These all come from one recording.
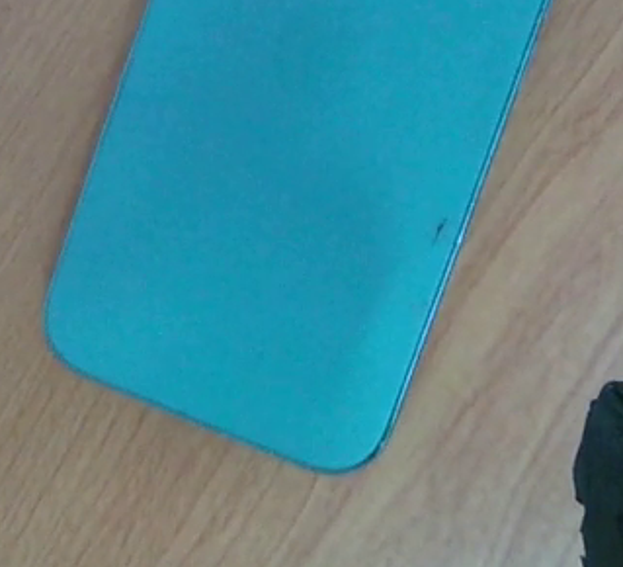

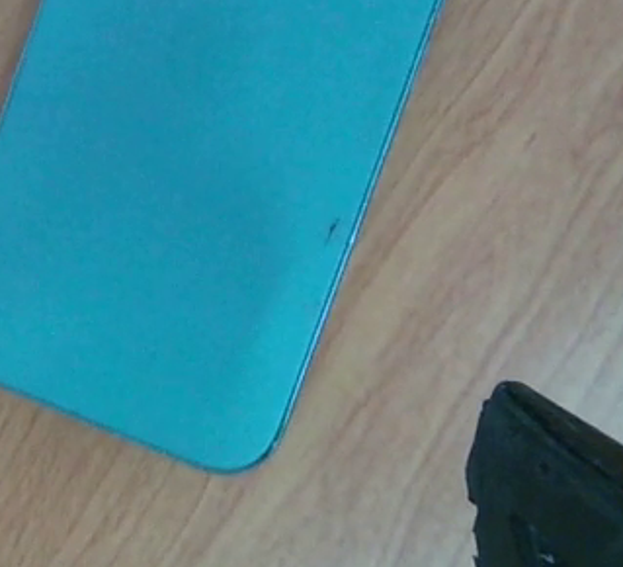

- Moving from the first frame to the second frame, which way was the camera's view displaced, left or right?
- right
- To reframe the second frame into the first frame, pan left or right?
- left
